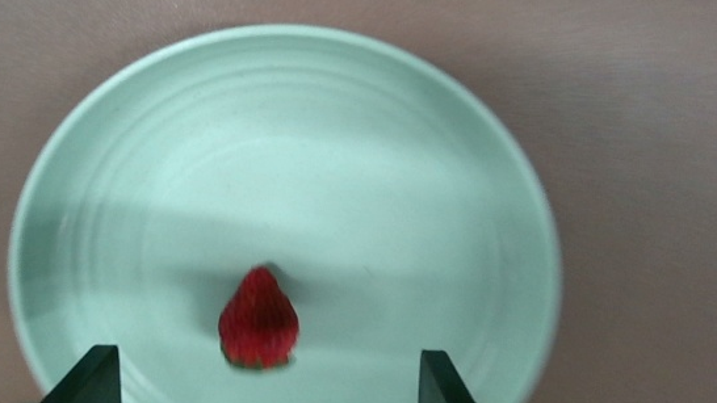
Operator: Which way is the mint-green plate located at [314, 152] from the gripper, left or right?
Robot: Right
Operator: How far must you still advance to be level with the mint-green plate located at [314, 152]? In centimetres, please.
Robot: 3.5 cm
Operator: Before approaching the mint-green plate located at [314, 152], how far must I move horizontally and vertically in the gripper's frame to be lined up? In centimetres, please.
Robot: Right 1.5 cm, then up 7.2 cm
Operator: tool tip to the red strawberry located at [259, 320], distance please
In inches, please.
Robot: 1.1 in
